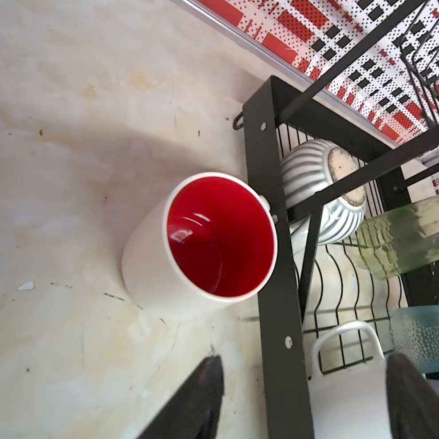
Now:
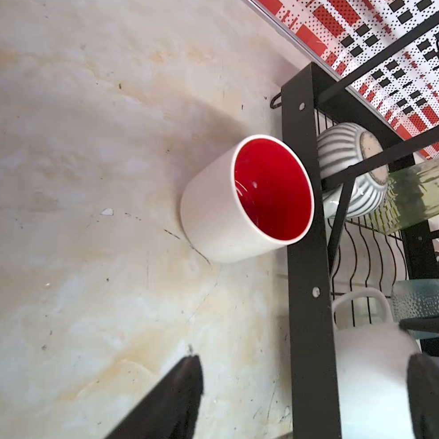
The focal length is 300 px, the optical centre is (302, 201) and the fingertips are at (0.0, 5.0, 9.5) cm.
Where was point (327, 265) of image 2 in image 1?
[299, 309]
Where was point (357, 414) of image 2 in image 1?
out of view
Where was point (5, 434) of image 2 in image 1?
out of view
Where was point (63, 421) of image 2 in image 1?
out of view
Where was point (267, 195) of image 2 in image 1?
[223, 236]
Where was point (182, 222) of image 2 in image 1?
[125, 280]
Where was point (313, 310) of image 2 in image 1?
[287, 362]
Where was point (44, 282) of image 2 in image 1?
out of view
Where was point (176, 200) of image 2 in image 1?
[117, 255]
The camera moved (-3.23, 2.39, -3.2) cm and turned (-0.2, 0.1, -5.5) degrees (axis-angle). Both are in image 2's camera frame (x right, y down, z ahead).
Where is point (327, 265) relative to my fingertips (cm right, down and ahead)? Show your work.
Match in image 1: (299, 309)
Lens distortion: small
Corrected for the turn = (299, 309) rotated by (0.2, -0.1, 5.5) degrees = (288, 307)
Shift in y = 307 − 265 = 42 px
Pixels from centre = 307 − 201 = 106 px
Depth = (focal length × move down − pixels from centre × move ahead) / shift = (300 × 2.39 − 106 × (-3.2)) / 42 = (717 − (-339.2)) / 42 = 1056.2 / 42 = 25.1 cm
Right of the camera ≈ 2.1 cm
Down from the camera ≈ 5.0 cm
From the fingertips = (right, down, depth) − fingertips = (2.1, 5.0, 25.1) − (0.0, 5.0, 9.5) = (2.1, 0.0, 15.6) cm
If I closed now, would that point be between the fingertips? no
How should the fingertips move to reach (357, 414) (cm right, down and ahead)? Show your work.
Match in image 1: out of view, so can't triangulate
Depth by eye ≈ 23.1 cm
Right of the camera ≈ 4.2 cm
Down from the camera ≈ 15.4 cm
From the fingertips = (right, down, depth) − fingertips = (4.2, 15.4, 23.1) − (0.0, 5.0, 9.5) = (4.2, 10.4, 13.6) cm
If I closed now, would that point be between the fingertips? no
